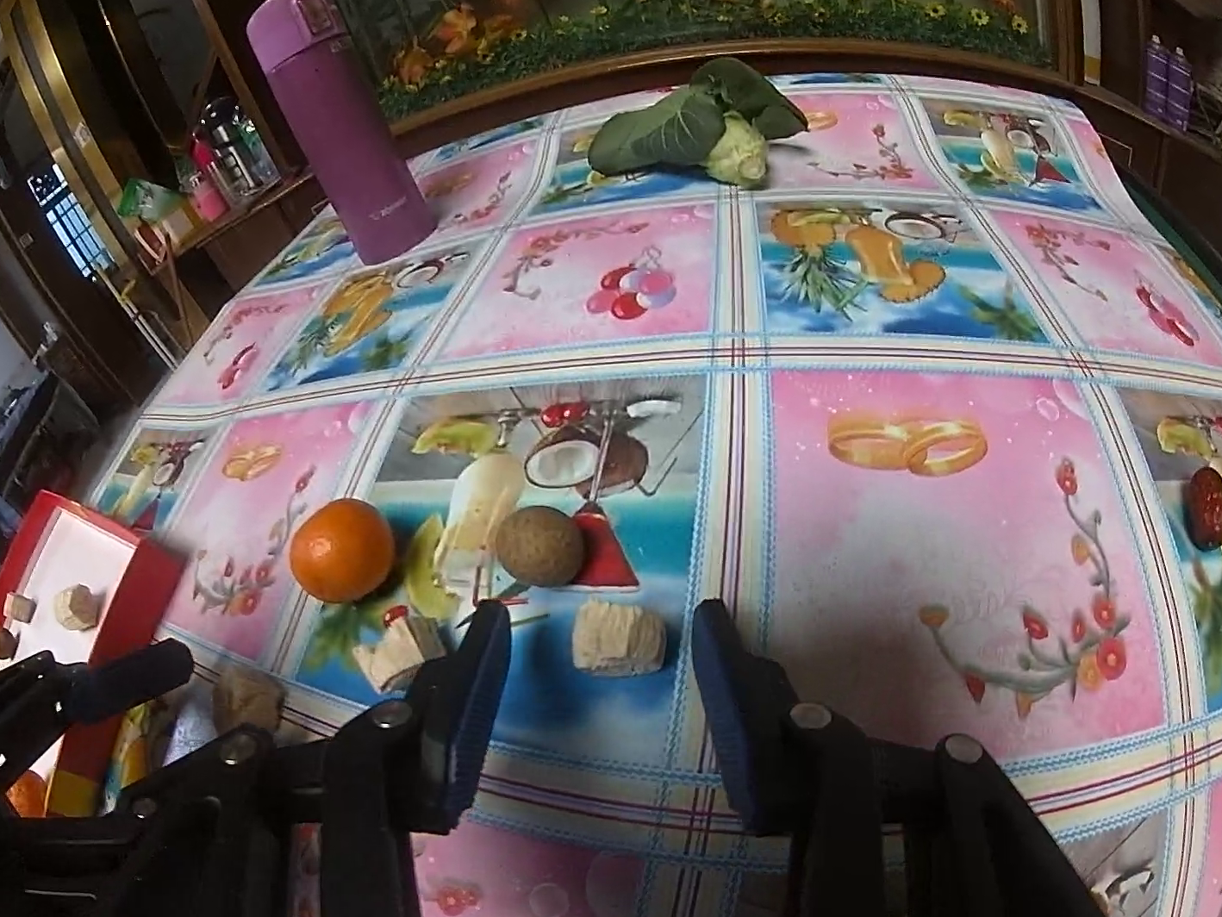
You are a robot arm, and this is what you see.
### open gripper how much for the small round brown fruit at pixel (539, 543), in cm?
2.4 centimetres

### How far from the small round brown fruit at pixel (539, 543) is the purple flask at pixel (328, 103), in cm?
32.6 centimetres

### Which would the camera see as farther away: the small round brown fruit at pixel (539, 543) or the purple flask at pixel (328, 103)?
the purple flask

